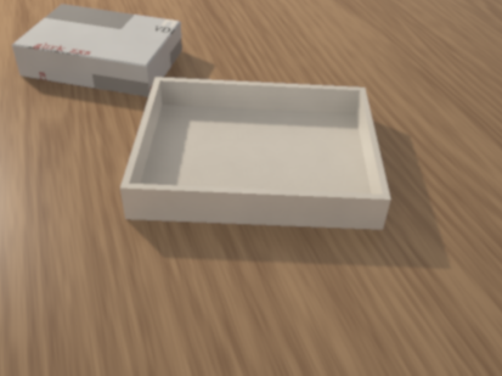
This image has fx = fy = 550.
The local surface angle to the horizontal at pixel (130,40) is 0 degrees.
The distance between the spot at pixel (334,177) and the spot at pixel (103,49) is 16 cm.
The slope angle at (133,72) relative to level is 90 degrees.
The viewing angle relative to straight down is 47 degrees.
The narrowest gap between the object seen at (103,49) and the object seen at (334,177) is 1 cm.
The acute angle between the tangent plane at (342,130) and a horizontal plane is 0 degrees.
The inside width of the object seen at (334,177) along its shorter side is 8 cm.
